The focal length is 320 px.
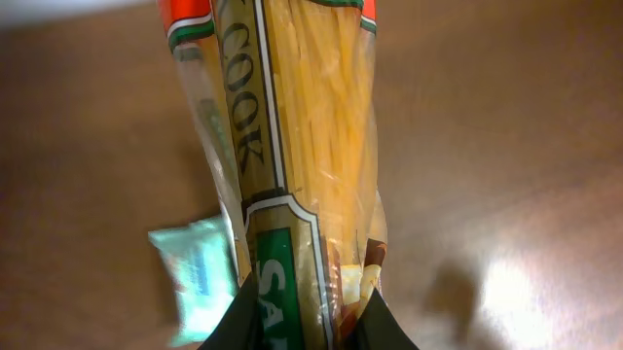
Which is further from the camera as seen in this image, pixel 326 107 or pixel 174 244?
pixel 174 244

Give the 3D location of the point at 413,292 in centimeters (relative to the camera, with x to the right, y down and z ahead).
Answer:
(13.4, 15.6, 42.1)

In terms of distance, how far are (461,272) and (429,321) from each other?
0.263 ft

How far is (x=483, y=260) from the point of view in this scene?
0.443 metres

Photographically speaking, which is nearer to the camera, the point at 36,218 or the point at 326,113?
the point at 326,113

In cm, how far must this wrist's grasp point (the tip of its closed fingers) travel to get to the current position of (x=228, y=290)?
28.6

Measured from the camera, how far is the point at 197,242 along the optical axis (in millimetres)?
357

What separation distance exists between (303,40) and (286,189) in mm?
33

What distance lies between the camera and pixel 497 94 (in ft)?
1.572

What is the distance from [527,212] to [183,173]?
0.486 meters

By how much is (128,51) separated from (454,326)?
55.8 centimetres

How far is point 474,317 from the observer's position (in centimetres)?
43.1

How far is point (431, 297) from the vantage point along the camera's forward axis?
424 mm

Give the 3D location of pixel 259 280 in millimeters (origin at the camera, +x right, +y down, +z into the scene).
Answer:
(-11, 22, 67)

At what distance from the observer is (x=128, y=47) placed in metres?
0.397

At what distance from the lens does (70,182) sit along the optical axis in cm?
36.8

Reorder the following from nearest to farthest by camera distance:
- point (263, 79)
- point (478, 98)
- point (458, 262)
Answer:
point (263, 79) → point (458, 262) → point (478, 98)

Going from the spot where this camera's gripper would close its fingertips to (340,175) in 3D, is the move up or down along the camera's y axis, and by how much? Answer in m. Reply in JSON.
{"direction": "up", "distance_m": 0.034}

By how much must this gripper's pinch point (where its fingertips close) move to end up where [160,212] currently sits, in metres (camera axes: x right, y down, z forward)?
(-0.183, 0.011, 0.285)

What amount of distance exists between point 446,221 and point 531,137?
0.197 metres

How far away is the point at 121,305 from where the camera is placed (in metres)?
0.362

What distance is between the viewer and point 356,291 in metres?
0.072

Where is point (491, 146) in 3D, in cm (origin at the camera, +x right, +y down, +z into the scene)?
(26.5, -4.4, 46.7)

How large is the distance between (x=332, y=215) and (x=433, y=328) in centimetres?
43.2

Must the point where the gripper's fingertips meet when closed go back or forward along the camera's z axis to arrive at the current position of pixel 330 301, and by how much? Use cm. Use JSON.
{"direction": "back", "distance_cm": 3.0}

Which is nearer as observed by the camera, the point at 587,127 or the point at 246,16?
the point at 246,16

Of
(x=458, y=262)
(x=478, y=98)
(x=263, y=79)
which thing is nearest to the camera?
(x=263, y=79)
